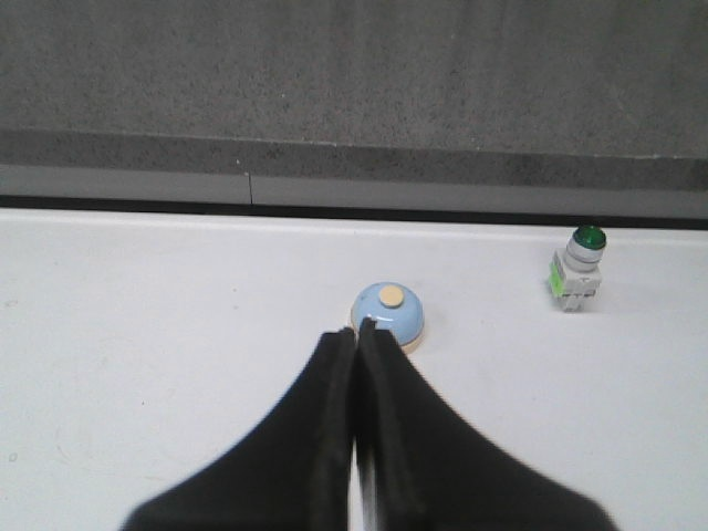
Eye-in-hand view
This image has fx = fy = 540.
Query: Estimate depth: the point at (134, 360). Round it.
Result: 42 cm
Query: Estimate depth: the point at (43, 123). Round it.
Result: 47 cm
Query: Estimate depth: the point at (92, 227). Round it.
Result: 52 cm
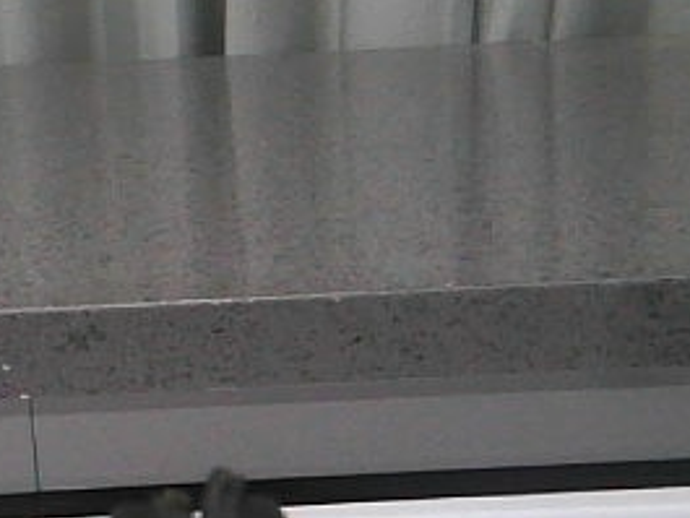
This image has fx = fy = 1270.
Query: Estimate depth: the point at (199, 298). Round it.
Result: 52 cm
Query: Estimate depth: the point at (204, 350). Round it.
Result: 52 cm
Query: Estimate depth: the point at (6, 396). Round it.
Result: 51 cm
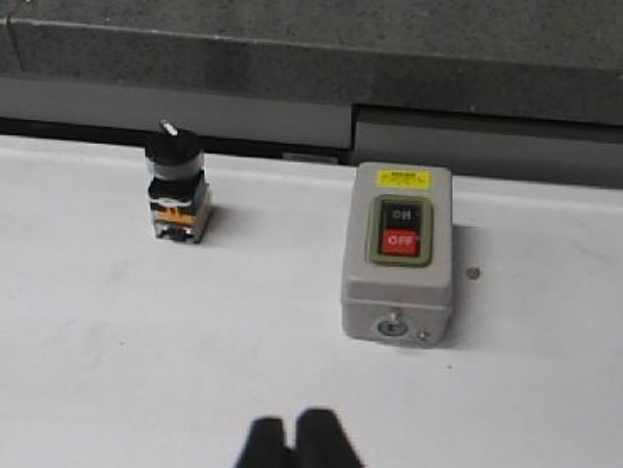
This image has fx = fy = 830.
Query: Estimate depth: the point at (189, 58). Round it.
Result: 52 cm
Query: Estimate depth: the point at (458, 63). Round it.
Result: 50 cm
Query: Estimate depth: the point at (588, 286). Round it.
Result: 50 cm
